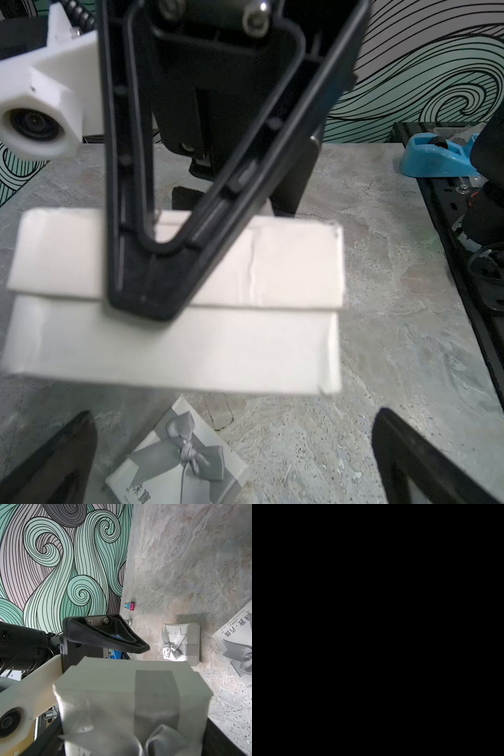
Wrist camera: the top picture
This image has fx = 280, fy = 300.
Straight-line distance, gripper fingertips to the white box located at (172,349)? 5.1 cm
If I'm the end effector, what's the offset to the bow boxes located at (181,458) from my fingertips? Left: 3.8 cm / down: 12.4 cm / forward: 5.7 cm
